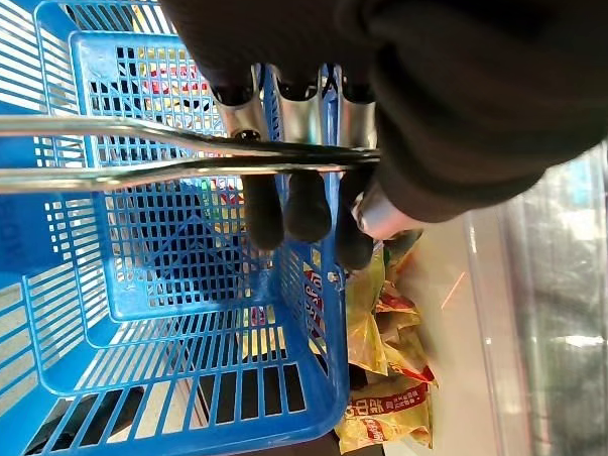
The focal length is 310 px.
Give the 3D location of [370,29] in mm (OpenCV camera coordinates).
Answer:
(11, -34, 56)

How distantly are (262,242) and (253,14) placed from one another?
0.079m

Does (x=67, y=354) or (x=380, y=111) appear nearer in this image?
(x=380, y=111)

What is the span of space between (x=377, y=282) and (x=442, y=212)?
34.0cm

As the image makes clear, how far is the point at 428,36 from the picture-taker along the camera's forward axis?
4.9cm

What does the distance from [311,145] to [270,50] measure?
46mm

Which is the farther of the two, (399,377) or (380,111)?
(399,377)

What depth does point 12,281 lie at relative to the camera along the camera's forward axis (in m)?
0.262

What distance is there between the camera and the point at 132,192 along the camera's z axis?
0.393 meters

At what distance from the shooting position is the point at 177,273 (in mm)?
415

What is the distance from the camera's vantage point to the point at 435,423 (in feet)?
1.688

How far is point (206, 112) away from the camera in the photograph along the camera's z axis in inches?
15.37

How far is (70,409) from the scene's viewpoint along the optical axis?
25.9cm

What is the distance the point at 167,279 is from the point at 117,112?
8.20 inches

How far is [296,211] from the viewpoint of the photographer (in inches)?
4.61

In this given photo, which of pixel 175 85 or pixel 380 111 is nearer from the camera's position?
pixel 380 111

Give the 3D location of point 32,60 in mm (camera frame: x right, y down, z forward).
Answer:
(-247, -153, 296)
